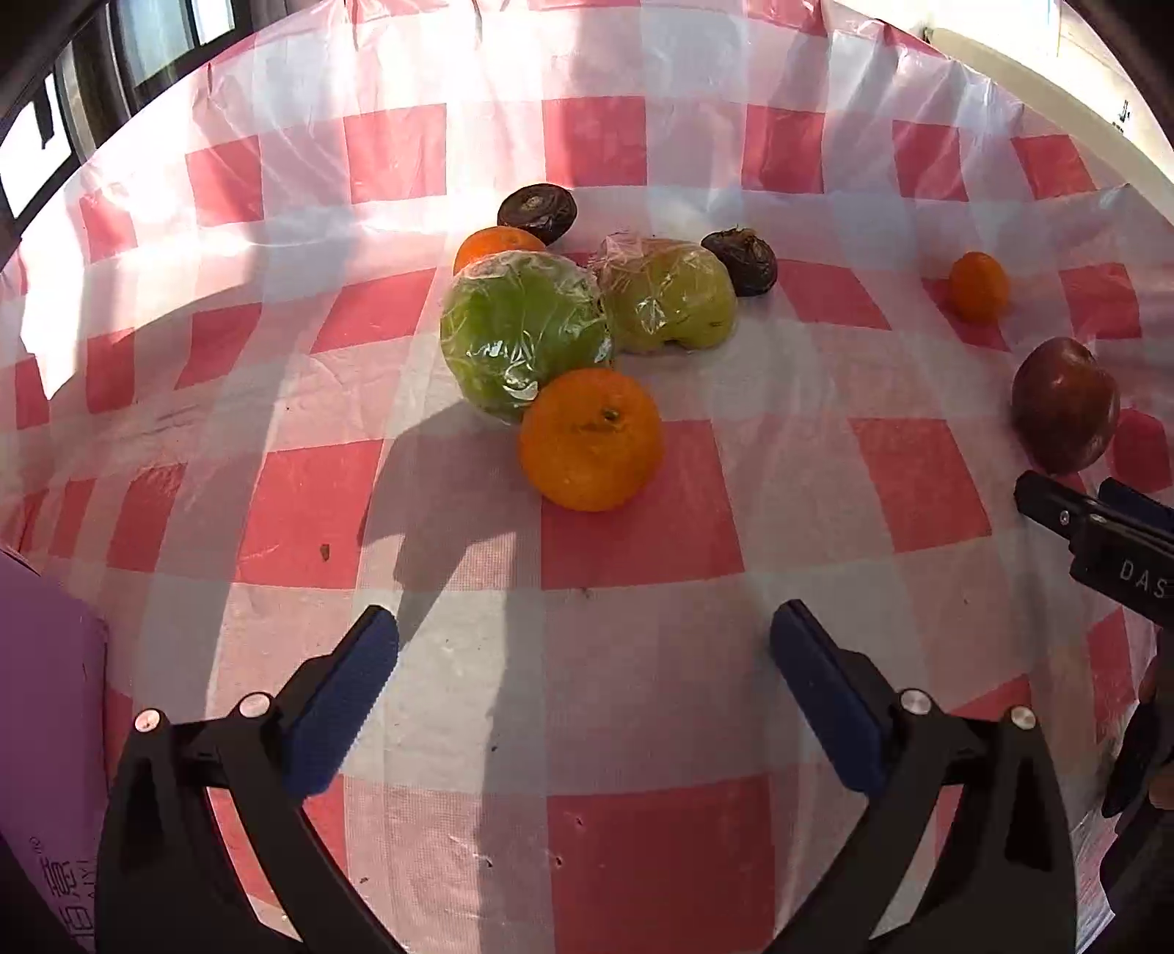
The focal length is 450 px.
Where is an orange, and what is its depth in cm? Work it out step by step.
Position in the image: (588, 439)
Edges: (539, 490), (642, 387)
Span in pixels = √((642 - 539)² + (490 - 387)²) = 146 px
True span ≈ 3.8 cm
Depth = focal length · true span / span in pixels = 450 · 3.8 / 146 = 11.7 cm
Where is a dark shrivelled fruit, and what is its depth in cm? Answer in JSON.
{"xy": [544, 210], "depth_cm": 19.0}
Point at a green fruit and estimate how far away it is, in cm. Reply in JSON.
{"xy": [523, 319], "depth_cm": 12.2}
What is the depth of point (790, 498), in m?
0.13
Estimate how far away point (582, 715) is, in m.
0.10
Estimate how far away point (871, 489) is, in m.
0.13
